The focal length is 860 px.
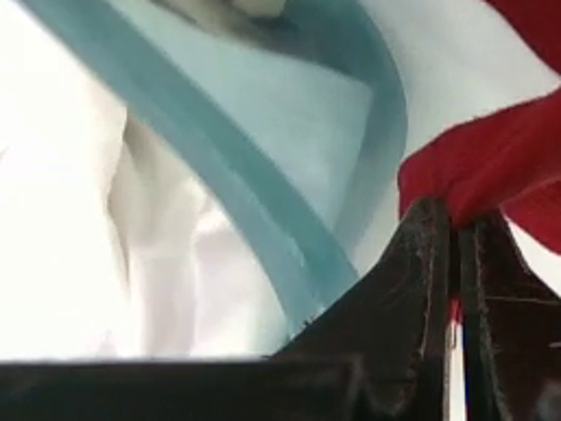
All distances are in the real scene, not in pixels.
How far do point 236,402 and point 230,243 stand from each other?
228 millimetres

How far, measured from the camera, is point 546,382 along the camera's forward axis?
7.2cm

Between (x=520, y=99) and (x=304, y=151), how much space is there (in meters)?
0.062

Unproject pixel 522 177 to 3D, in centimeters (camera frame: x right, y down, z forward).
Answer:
(4.1, -0.5, 14.1)

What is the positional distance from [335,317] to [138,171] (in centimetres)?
20.3

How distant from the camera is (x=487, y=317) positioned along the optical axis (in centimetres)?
9.0

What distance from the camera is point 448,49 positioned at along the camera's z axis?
226 millimetres

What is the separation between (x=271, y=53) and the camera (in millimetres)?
236

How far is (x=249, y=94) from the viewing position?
0.246 meters

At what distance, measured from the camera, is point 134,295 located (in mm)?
284

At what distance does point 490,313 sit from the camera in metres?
0.091

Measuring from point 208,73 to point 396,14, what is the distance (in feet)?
0.191

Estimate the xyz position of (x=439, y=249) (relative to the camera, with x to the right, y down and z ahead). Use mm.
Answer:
(21, 5, 113)

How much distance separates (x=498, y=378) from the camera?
0.237ft

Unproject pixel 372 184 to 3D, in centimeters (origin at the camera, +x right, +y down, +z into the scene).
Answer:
(2.7, -0.8, 25.0)

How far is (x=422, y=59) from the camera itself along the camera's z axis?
0.771 feet

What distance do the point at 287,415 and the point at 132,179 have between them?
0.846 ft
